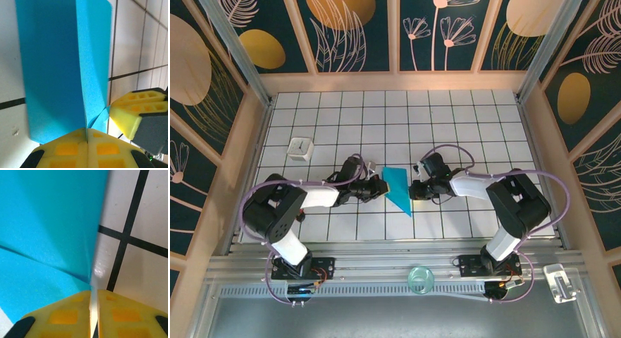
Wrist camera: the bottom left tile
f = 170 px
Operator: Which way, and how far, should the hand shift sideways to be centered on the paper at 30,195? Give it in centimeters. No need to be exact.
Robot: 4 centimeters left.
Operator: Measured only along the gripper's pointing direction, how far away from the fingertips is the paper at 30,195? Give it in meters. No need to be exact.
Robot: About 0.04 meters.
